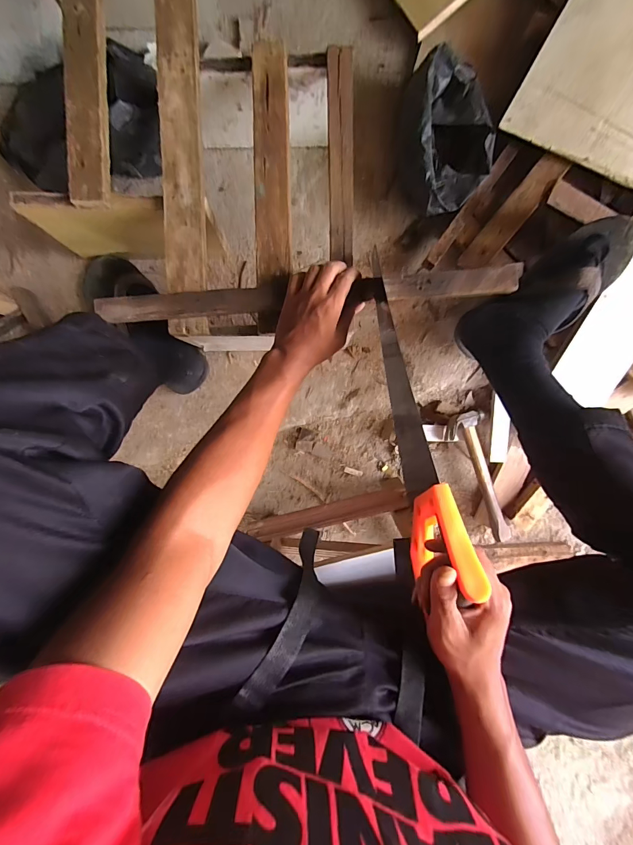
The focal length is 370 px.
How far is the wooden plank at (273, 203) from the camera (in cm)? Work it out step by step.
Opposite edges: (269, 40), (275, 327)
Physical size ≈ 38.0 cm
Apparent size = √((275 − 269)² + (327 − 40)²) = 287 px
Depth = focal length × physical size / apparent size = 370 × 38.0 / 287 = 49.0 cm
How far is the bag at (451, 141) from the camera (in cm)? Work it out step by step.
Opposite edges: (444, 43), (434, 217)
Physical size ≈ 27.4 cm
Apparent size = √((444 − 434)² + (217 − 43)²) = 174 px
Depth = focal length × physical size / apparent size = 370 × 27.4 / 174 = 58.3 cm
